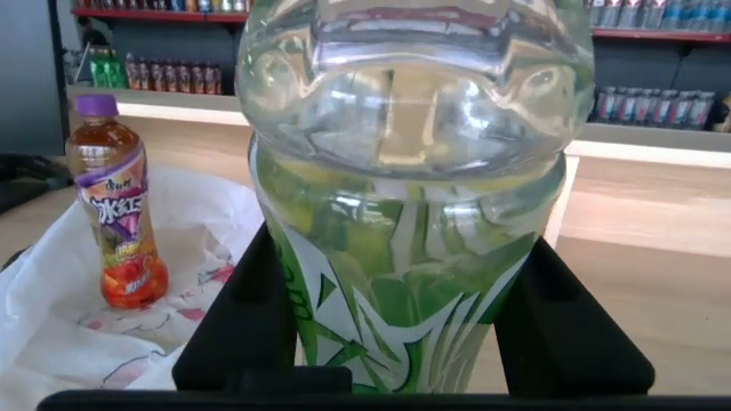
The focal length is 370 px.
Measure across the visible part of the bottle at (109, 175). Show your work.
Real size: about 21.9 cm
Endpoints: (94, 95), (134, 307)
Size in pixels = sqrt((134 - 94)^2 + (307 - 95)^2) = 216 px
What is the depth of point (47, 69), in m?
0.529
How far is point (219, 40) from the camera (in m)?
2.043
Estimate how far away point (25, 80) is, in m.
0.532
